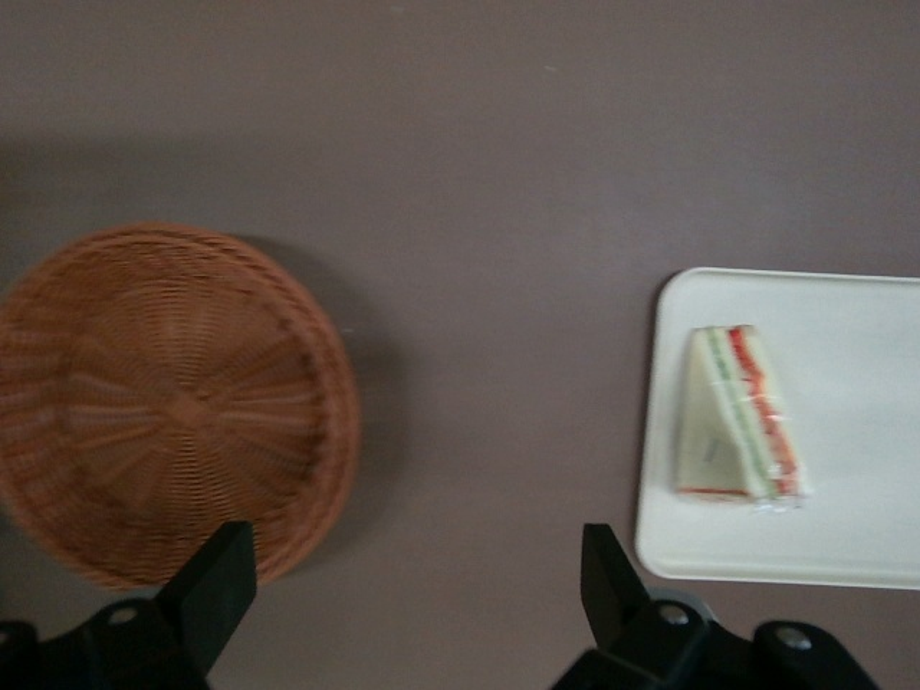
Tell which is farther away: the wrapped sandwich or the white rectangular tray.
white rectangular tray
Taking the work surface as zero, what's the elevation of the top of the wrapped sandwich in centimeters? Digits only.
10.0
